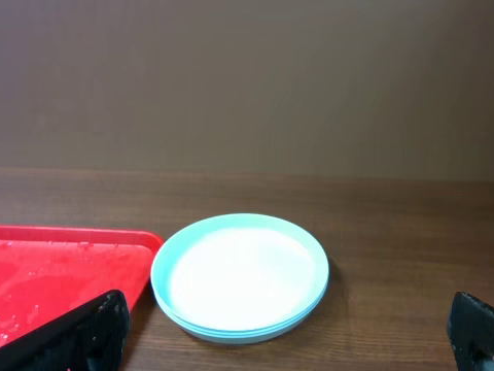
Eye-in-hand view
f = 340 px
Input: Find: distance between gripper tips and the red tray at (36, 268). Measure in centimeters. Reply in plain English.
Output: Around 40.0 cm, I'd say.
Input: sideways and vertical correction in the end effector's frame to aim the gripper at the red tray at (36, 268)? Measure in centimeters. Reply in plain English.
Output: You'd move 28.5 cm to the left and 16.9 cm down.
